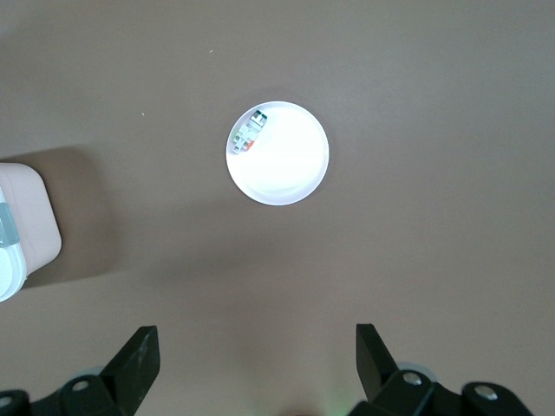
Q1. distance from camera to the white box at (x=22, y=225)?
A1. 53.9 cm

Q2. need width of the pink plate at (x=286, y=165)
A2. 18.7 cm

Q3. Camera distance of the pink plate at (x=286, y=165)?
A3. 62.0 cm

Q4. Guess how far the small green-and-white component at (x=252, y=130) is from the lens.
A4. 58.1 cm

